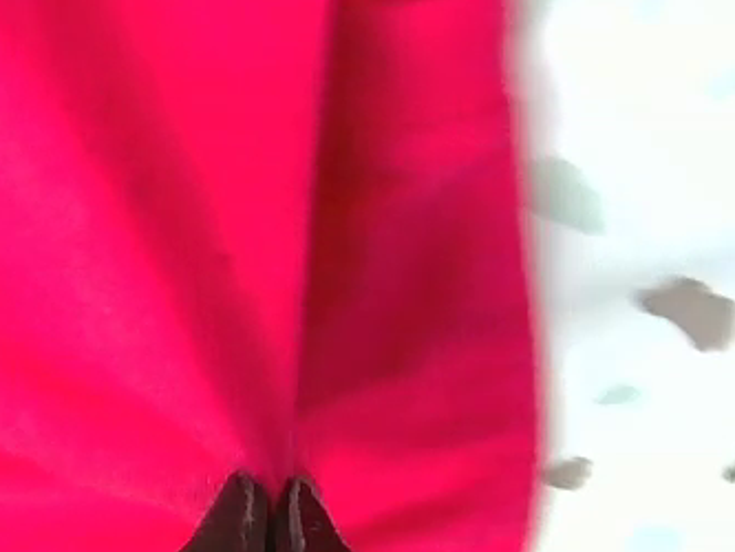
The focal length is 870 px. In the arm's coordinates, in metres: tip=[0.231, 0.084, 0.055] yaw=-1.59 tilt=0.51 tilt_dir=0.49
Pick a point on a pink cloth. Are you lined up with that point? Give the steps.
Pink cloth: pixel (14, 195)
Going straight down, the gripper lands at: (327, 392)
Offset right in the picture ≈ -0.068 m
Offset up in the picture ≈ 0.040 m
Picture right, in the arm's axes = (cos(yaw), sin(yaw)) = (cos(-1.59), sin(-1.59)) = (-0.019, -1.000)
Picture up, in the arm's axes = (-sin(yaw), cos(yaw)) = (1.000, -0.019)
Move = offset right × picture right + offset up × picture up = -0.068 × (-0.019, -1.000) + 0.040 × (1.000, -0.019) = (0.041, 0.067) m
Target = tip + move = (0.231, 0.084) + (0.041, 0.067) = (0.272, 0.151) m
Distance to move = √(0.041² + 0.067²) = 0.079 m
Lined up (within 0.02 m)? 0.079 ≥ 0.02, so no
